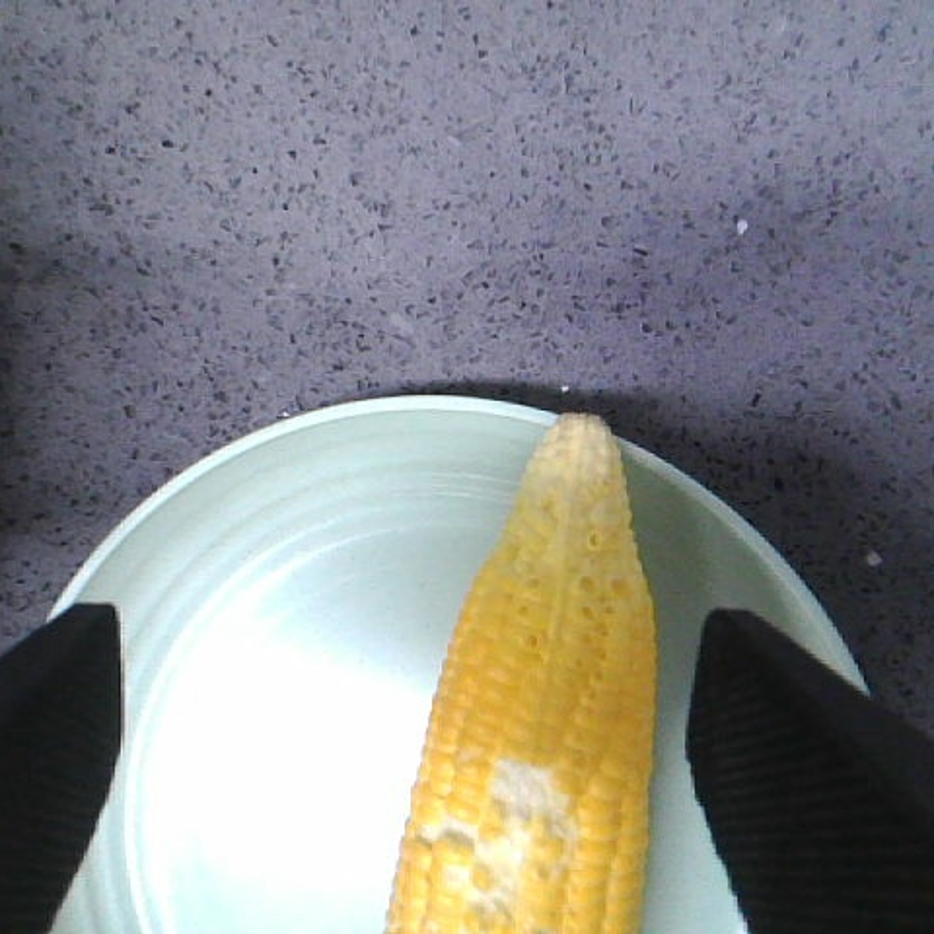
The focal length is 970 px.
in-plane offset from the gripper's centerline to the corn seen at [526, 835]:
right 18 mm, down 46 mm
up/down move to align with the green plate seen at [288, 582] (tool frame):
down 39 mm
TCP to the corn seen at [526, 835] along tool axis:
23 mm
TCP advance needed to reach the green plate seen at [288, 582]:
94 mm
